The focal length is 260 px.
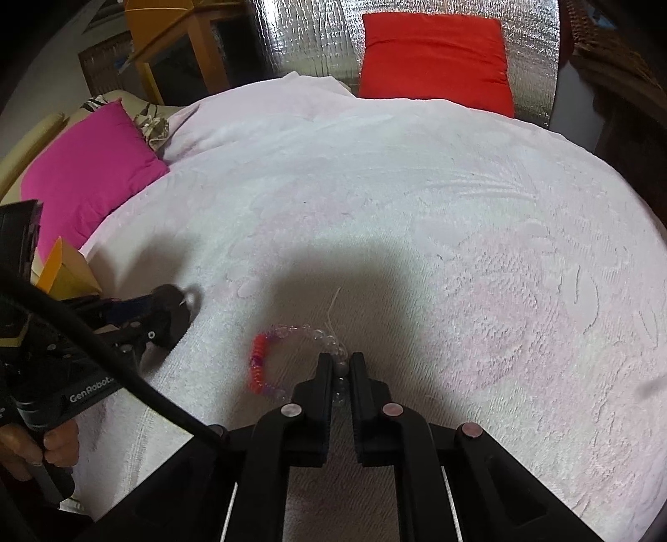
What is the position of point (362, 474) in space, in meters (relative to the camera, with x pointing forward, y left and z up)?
(0.093, -0.011, -0.080)

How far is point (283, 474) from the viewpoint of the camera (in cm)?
5.2

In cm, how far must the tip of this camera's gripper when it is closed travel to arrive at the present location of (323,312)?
3.1

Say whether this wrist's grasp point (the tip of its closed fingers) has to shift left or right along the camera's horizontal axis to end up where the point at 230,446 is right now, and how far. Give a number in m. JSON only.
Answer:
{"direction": "left", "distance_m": 0.033}

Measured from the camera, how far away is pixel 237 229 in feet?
0.669

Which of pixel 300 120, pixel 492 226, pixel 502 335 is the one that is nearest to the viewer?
pixel 502 335

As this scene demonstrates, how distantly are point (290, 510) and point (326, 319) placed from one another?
0.342 feet

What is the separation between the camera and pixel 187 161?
39.7cm

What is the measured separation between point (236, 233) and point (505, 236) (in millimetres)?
211

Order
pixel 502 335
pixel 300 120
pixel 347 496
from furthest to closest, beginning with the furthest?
pixel 300 120 > pixel 502 335 > pixel 347 496

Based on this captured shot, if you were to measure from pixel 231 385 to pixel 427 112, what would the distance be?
447 millimetres

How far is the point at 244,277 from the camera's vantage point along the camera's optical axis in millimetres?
171

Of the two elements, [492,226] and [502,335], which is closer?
[502,335]

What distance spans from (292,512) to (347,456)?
0.040 metres

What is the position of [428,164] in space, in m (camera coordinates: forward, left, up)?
(0.214, -0.088, 0.126)

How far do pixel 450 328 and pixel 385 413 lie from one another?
0.071 metres

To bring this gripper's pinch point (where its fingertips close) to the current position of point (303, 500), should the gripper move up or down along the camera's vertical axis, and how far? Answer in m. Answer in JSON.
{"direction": "down", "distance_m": 0.058}

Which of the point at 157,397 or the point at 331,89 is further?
the point at 331,89

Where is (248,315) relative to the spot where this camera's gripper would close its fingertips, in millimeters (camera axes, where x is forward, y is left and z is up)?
(22, 56, 23)

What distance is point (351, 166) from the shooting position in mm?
227

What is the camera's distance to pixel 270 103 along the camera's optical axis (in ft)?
1.304

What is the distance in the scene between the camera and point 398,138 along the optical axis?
10.27 inches

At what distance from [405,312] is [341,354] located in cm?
4.1

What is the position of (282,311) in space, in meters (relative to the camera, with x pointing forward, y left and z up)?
(0.149, 0.032, -0.010)

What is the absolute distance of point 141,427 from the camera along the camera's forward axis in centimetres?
11.7

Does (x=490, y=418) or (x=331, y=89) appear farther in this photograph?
(x=331, y=89)

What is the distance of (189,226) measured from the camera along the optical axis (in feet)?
0.752
